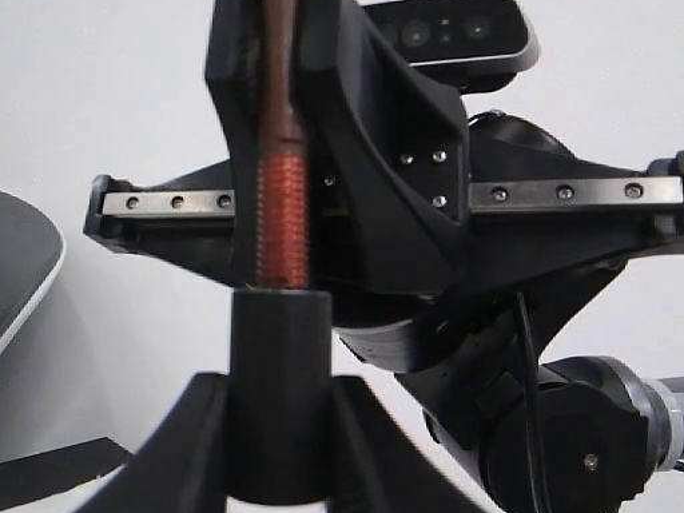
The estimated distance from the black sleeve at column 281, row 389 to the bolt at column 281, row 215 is 1 in.
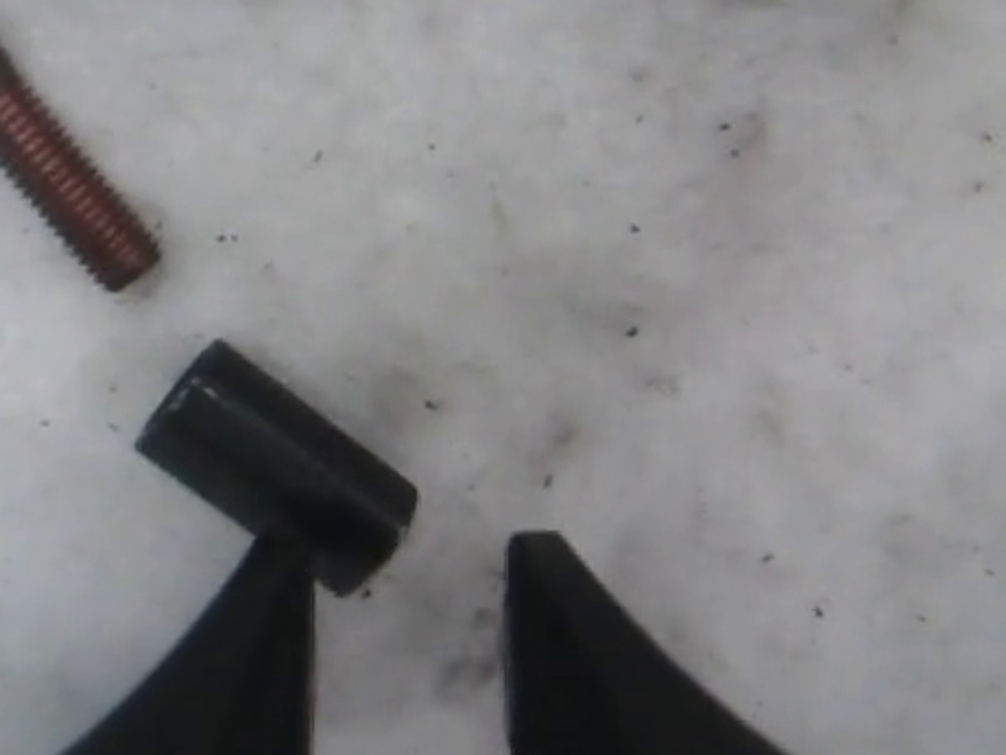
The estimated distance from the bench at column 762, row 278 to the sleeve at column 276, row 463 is 3 in.
